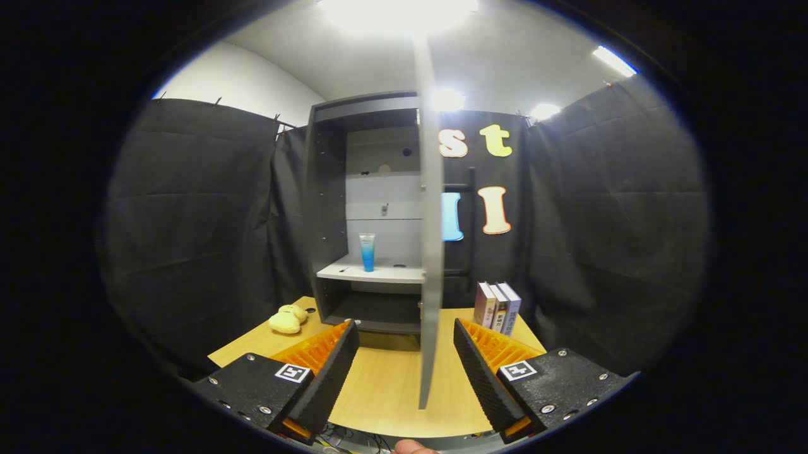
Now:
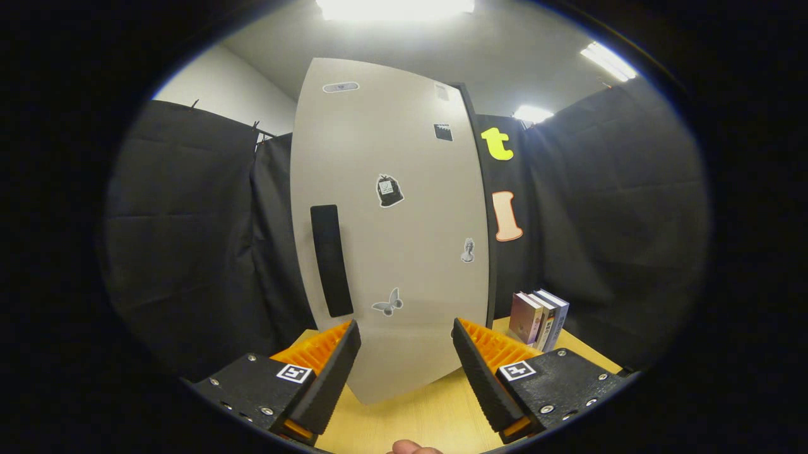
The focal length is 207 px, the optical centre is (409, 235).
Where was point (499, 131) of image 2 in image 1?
[500, 128]
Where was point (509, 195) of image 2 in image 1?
[501, 191]
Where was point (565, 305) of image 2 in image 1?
[517, 300]
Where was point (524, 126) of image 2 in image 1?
[528, 123]
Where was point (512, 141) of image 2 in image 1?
[513, 138]
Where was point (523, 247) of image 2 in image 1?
[510, 242]
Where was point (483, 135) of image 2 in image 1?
[482, 131]
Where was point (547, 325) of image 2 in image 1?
[499, 318]
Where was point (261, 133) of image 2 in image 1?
[282, 125]
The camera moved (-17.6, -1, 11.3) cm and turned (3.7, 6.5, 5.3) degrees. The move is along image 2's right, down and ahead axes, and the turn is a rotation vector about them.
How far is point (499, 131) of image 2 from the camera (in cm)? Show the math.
Match in image 1: (500, 128)
Lens distortion: too large to triangulate
Depth by eye ~ 105.3 cm
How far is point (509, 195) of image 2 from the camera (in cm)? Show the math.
Match in image 1: (501, 191)
Lens distortion: too large to triangulate
Depth by eye ~ 104.4 cm
